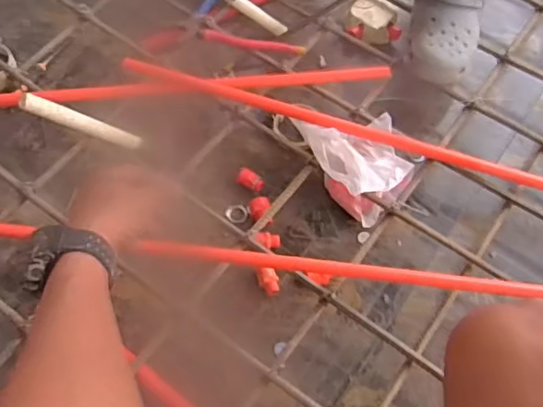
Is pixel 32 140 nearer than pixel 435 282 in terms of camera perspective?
No

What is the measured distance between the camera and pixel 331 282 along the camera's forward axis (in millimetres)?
882

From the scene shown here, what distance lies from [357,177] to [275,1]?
0.458m

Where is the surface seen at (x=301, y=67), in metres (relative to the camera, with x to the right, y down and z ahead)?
(0.058, -0.263, 1.129)

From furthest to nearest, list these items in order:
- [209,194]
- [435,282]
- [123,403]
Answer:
[209,194] > [435,282] > [123,403]

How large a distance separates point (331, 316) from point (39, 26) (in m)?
0.775

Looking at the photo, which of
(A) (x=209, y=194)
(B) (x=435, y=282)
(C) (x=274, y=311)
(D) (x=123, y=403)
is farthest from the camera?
(A) (x=209, y=194)

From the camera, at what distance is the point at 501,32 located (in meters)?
1.184

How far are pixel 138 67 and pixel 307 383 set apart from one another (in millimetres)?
591

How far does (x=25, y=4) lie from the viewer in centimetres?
117.4

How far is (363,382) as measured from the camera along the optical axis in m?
0.854

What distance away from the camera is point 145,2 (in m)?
1.159

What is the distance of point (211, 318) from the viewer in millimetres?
848

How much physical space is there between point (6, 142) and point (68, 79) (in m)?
0.176

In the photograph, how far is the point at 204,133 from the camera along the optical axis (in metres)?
1.068

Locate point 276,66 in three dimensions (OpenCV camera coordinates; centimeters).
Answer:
(0.9, -24.9, 106.3)

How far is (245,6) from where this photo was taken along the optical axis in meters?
1.101

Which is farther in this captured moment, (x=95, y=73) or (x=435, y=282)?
(x=95, y=73)

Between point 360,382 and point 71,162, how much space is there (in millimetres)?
581

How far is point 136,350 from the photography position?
860 mm

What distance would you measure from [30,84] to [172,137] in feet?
0.851

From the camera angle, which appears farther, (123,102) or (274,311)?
(123,102)

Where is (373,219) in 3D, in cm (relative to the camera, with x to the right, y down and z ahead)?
(16.2, 2.5, 92.9)
